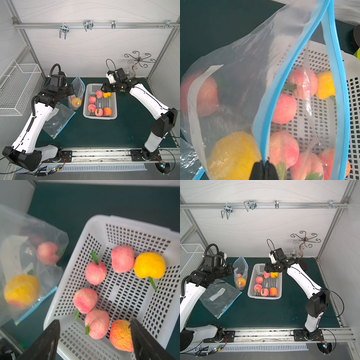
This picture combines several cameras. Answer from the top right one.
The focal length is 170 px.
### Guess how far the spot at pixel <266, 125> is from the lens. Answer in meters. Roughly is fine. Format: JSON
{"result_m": 0.10}

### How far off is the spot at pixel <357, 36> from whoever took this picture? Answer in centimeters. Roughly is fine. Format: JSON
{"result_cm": 62}

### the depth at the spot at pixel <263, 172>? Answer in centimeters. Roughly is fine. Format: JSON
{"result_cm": 9}

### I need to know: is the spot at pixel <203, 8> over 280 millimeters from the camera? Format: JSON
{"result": true}

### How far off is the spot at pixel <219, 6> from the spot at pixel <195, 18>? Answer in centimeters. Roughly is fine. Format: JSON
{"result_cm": 8}

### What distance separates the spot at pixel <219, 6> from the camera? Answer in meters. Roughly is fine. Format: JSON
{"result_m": 0.47}

